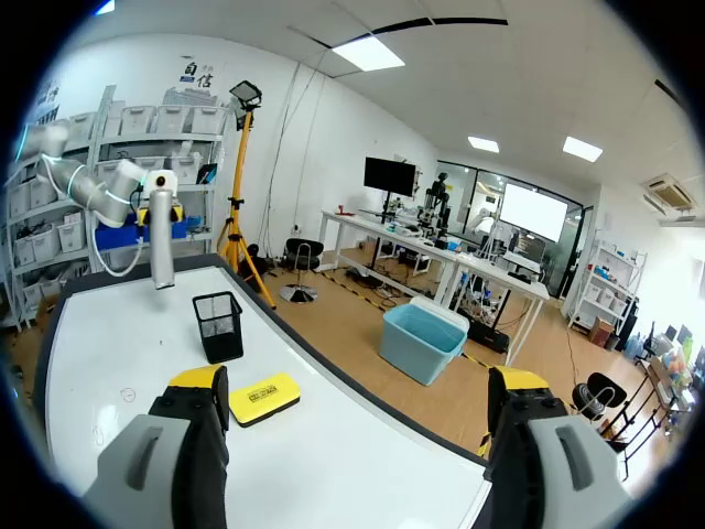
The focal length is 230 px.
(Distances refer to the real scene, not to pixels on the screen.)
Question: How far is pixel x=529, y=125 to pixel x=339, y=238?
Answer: 330 cm.

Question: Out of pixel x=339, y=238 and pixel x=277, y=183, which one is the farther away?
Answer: Pixel x=339, y=238.

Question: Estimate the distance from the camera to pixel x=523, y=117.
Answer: 205 cm.

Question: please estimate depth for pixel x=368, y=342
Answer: 173 cm.

